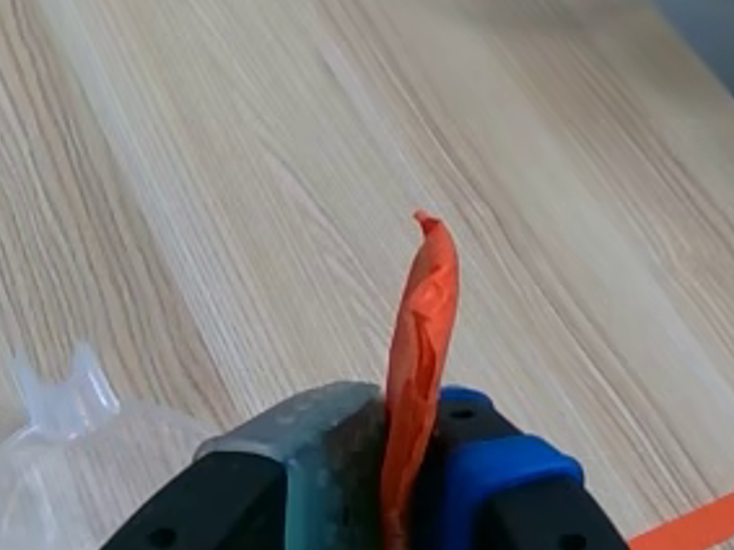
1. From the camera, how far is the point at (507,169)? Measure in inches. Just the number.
23.4
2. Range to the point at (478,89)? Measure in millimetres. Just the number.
634
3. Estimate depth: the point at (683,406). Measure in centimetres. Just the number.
50.6
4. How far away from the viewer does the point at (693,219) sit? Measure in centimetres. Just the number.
59.2
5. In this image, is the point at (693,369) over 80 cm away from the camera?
no
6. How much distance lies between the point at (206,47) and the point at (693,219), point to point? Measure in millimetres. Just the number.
301
